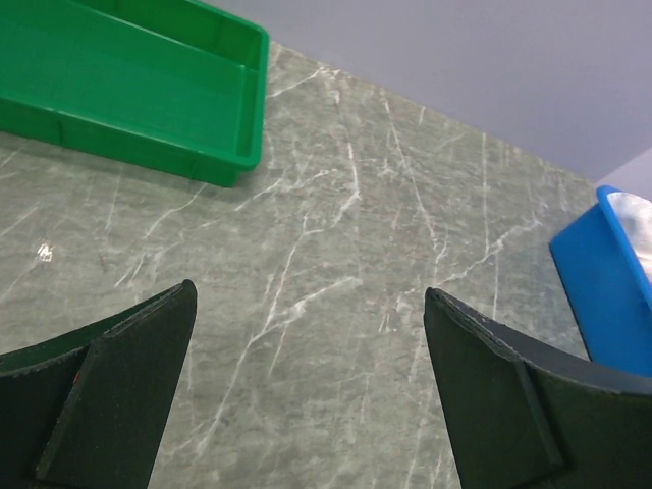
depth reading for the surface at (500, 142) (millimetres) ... 804
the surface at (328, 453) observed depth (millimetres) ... 368
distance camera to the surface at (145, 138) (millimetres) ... 371
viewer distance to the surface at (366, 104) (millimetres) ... 660
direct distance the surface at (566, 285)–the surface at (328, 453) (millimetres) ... 511
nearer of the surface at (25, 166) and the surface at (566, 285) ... surface at (25, 166)
